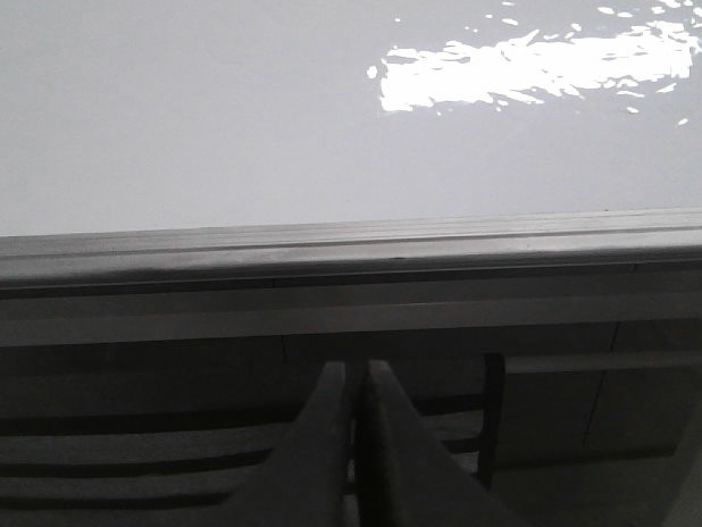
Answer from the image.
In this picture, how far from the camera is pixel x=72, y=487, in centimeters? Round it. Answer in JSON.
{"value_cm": 40}
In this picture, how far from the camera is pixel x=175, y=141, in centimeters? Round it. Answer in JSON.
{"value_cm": 25}
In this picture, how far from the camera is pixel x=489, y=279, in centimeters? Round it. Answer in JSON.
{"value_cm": 25}
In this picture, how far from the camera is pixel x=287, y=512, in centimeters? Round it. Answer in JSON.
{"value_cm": 7}
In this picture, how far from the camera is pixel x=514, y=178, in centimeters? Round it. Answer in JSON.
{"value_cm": 24}
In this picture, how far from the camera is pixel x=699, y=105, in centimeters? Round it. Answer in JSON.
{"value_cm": 25}
